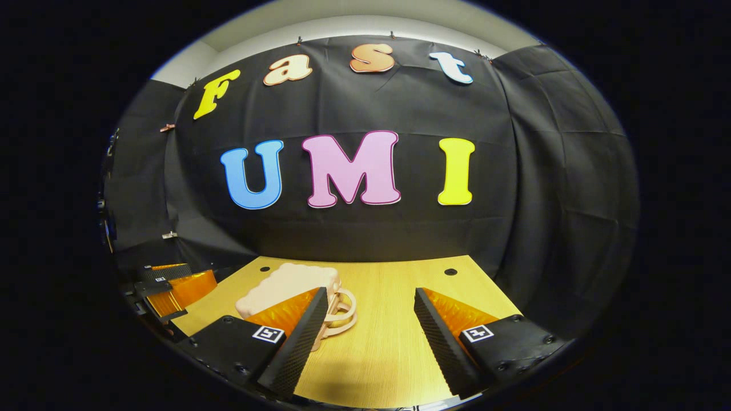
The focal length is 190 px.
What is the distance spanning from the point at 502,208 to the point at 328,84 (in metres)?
0.995

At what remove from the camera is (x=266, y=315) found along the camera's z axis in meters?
0.089

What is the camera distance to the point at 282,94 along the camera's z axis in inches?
21.27

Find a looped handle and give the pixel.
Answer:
(342, 311)

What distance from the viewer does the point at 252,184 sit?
0.647 m

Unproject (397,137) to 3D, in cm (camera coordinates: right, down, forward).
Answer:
(11.6, -31.0, 62.2)

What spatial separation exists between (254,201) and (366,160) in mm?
502

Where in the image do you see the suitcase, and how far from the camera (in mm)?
[285,284], 446 mm

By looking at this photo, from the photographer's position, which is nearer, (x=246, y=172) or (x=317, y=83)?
(x=317, y=83)

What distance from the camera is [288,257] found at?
2.856 ft

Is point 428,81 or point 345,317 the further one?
point 428,81

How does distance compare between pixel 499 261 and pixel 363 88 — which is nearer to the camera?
pixel 363 88

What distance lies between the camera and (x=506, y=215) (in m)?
0.720

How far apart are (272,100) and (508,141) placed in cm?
108.2

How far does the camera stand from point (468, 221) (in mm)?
734

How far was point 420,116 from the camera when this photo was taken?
60.3 cm

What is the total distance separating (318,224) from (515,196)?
3.149 feet

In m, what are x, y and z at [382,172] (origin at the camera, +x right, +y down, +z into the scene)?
(0.061, -0.162, 0.659)

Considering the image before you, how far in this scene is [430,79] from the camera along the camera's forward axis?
0.552 metres
